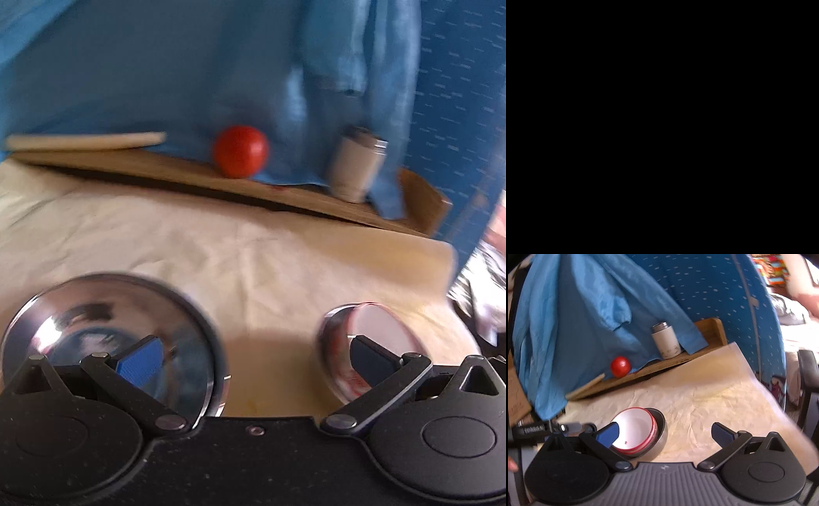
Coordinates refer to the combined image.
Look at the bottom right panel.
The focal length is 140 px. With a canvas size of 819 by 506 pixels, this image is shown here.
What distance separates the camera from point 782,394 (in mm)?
408

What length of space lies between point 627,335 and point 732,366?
339 mm

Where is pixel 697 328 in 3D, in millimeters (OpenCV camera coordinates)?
(106, -199, 434)

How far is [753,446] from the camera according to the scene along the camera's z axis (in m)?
0.072

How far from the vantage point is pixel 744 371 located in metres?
0.305

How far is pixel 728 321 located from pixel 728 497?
481 millimetres

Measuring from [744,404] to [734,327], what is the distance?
0.958 ft

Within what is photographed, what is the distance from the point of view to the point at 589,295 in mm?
295

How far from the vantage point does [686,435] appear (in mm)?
243

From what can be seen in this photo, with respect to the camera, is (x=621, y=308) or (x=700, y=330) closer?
(x=621, y=308)

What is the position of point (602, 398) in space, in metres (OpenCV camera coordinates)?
(-0.251, 0.038, 0.536)

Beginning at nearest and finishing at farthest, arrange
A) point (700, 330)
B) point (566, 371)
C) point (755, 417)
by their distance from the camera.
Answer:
point (755, 417) → point (700, 330) → point (566, 371)

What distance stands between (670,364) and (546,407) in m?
0.562

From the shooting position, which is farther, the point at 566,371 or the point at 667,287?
the point at 566,371

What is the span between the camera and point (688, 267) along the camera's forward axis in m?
0.319

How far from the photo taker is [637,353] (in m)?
0.483

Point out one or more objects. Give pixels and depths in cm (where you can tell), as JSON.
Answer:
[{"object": "red tomato", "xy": [620, 367], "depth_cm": 44.8}, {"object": "red-rimmed white bowl", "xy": [634, 429], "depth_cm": 25.3}, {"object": "wooden tray", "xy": [663, 368], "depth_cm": 41.9}, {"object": "chair", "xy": [808, 378]}, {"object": "steel bowl", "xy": [661, 434], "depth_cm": 21.1}, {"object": "white thermos", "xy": [666, 343], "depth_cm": 40.7}]

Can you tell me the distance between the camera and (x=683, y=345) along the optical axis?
429 millimetres
